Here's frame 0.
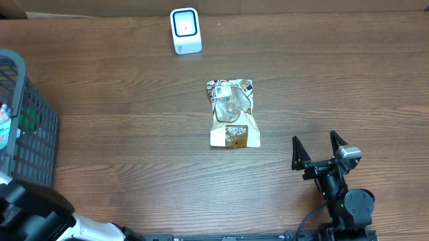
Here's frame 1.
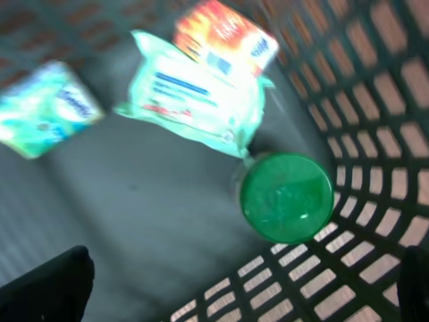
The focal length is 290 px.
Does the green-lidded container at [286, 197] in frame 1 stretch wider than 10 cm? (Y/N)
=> N
